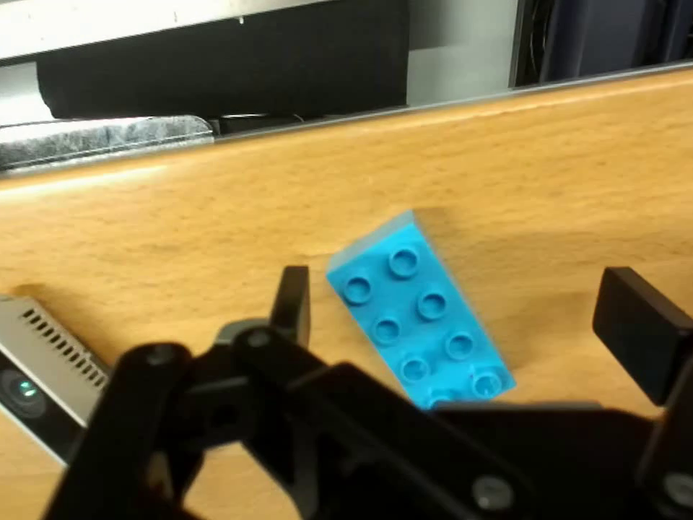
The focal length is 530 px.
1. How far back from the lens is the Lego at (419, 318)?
17.5 cm
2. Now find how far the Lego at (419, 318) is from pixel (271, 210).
6.3 cm
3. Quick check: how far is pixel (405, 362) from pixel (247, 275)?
6.5 cm
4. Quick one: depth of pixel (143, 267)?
19.5 cm
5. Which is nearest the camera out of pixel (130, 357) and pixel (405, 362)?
Pixel (130, 357)
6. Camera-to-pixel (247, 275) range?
19.3 cm
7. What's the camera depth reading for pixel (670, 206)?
17.0 cm
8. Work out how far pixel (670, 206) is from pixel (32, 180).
21.9 cm
